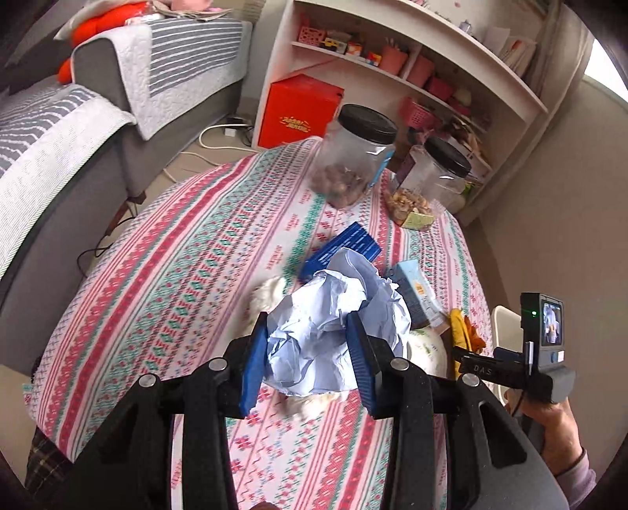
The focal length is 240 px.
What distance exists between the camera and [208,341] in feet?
0.76

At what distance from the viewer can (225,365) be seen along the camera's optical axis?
7.4 centimetres

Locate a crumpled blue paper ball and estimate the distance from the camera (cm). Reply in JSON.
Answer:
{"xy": [329, 325], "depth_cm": 11.7}

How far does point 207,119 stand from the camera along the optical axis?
80.2 centimetres

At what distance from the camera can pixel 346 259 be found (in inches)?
5.83

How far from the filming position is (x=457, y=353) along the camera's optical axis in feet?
0.84

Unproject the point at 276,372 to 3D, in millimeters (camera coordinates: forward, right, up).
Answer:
(104, -16, -54)

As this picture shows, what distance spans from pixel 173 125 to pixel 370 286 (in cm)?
78.6

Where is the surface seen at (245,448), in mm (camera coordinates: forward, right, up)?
(178, -62, -187)

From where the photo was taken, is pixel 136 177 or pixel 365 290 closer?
pixel 365 290

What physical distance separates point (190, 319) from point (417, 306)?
285 mm

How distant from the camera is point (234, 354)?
0.08 m

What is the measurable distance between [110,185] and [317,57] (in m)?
0.98

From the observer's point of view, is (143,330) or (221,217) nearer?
(143,330)

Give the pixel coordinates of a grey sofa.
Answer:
[79, 165]

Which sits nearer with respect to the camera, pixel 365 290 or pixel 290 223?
pixel 365 290

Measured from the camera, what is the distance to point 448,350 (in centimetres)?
28.7

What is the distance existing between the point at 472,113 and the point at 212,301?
4.120 ft

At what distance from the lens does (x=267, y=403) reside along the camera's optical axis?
0.21 metres
